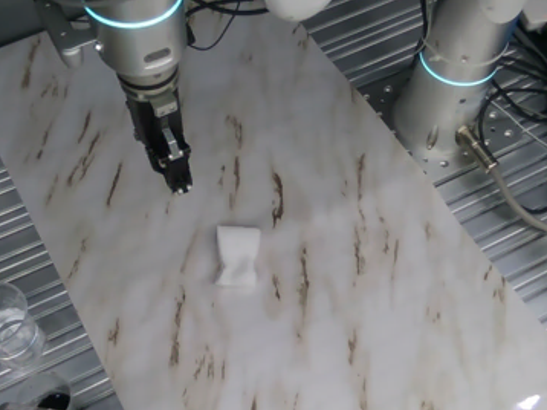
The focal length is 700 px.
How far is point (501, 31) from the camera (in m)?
0.995
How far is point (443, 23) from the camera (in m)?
1.008
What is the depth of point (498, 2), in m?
0.928
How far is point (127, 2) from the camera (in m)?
0.655
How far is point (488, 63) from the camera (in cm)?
105.1
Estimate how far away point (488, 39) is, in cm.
99.8
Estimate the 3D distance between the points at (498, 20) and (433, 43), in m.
0.108
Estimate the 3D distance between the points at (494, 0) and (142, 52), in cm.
48.7
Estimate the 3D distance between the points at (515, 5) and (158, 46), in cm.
51.9
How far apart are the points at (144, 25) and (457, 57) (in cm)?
52.9
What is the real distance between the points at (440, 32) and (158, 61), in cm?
47.7
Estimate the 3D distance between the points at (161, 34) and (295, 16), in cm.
14.2
